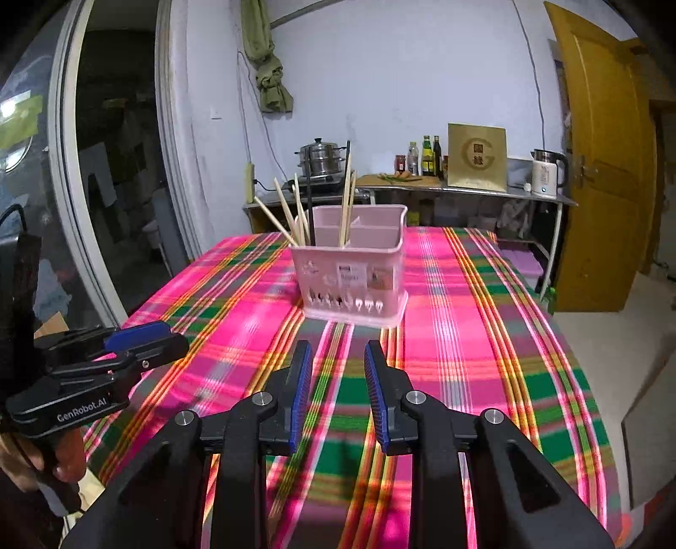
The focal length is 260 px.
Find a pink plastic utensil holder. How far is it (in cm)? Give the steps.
Location: (353, 275)
Edge pixels: (348, 205), (349, 323)
Apparent size = sqrt((349 - 348)**2 + (323 - 205)**2) = 118 px
Actual size ~ 15.9 cm
Distance from the camera = focal length * actual size / apparent size = 260 * 15.9 / 118 = 35.0 cm
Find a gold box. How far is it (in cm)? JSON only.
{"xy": [476, 156], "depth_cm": 95.7}
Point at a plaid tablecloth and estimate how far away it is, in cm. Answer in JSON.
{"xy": [486, 317], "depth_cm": 32.1}
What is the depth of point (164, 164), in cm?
108.4
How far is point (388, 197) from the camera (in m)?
1.470
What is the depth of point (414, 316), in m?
0.350
